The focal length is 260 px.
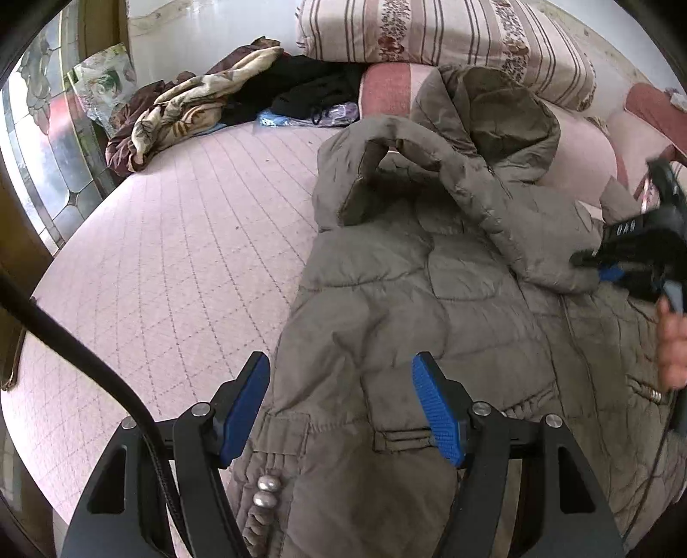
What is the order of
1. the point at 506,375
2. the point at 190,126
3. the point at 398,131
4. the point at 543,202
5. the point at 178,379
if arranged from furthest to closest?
the point at 190,126 > the point at 543,202 > the point at 398,131 > the point at 178,379 > the point at 506,375

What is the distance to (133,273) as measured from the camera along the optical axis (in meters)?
0.24

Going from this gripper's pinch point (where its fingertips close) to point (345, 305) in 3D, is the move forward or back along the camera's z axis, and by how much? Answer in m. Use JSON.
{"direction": "forward", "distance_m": 0.043}

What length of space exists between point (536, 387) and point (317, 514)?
15.4 cm

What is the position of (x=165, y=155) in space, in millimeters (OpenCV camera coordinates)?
(-416, -314, 463)

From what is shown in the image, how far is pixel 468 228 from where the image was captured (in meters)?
0.26

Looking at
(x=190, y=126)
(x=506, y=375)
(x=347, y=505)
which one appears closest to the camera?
(x=347, y=505)

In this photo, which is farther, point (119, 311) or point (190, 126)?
point (190, 126)

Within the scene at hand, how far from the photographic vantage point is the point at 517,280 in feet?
0.68

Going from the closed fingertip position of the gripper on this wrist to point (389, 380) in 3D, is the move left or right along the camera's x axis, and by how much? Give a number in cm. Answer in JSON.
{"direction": "right", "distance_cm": 2.8}

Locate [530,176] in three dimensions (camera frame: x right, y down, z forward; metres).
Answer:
(0.348, -0.205, 0.363)

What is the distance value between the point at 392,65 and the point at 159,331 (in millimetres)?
657

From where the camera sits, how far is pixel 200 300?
220 mm

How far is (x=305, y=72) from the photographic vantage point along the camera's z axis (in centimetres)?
49.4

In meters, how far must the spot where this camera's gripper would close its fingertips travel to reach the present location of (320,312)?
0.05

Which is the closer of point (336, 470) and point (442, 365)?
point (336, 470)

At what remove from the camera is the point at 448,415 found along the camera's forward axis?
2.75 inches

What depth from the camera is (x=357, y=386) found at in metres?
0.15

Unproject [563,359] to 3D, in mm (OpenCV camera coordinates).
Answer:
(176, 57, 148)

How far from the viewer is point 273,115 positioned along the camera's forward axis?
0.50 m

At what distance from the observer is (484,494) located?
0.04 metres

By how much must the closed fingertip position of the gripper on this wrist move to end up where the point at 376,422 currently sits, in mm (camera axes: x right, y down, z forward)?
(19, 40, 3)

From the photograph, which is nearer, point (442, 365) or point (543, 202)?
point (442, 365)

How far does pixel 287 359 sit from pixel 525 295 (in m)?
0.21

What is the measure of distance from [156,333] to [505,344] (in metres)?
0.28

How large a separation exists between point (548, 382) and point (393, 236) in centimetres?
17.4

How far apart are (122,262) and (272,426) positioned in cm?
30.0
